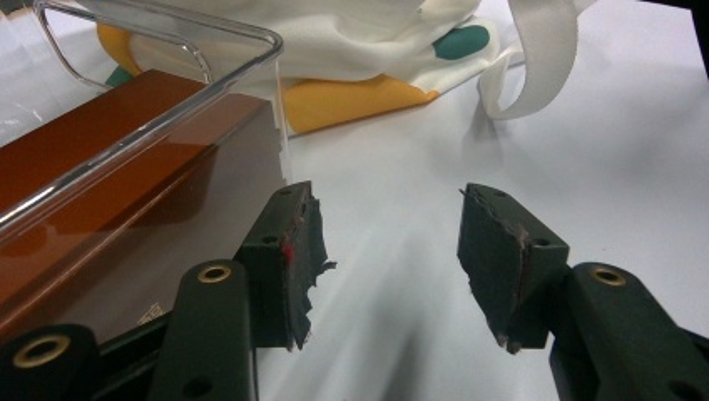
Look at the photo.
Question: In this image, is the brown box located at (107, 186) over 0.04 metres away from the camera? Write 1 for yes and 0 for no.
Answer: 1

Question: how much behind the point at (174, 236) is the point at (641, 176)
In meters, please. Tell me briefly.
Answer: Around 0.10 metres deeper.

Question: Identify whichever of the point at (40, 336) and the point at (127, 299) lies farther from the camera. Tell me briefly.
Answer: That's the point at (127, 299).

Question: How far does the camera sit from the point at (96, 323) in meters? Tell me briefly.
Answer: The point at (96, 323) sits about 0.08 metres away.

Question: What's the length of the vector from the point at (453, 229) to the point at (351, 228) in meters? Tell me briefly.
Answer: roughly 0.04 metres

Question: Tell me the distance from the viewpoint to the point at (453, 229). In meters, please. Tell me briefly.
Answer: Somewhere near 0.16 metres.

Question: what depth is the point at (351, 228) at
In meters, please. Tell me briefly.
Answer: Looks like 0.16 metres.

